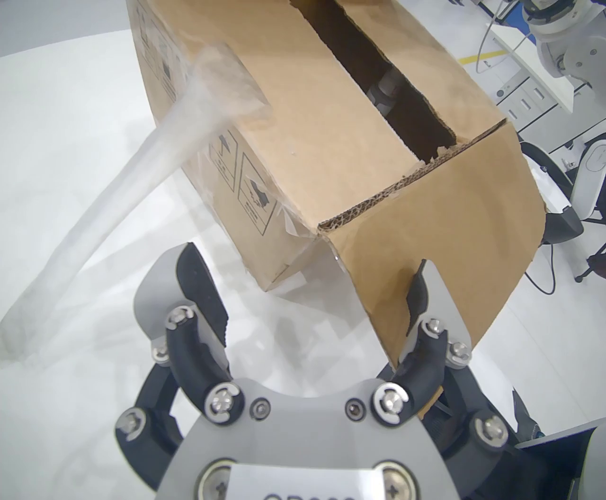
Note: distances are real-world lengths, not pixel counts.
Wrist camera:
the spot at (270, 5) → the spot at (271, 200) length:
6.2 inches
depth order the spot at (270, 5) vs the spot at (303, 301) - farther:
the spot at (303, 301)
the spot at (271, 200) distance from viewpoint:
4.7 inches
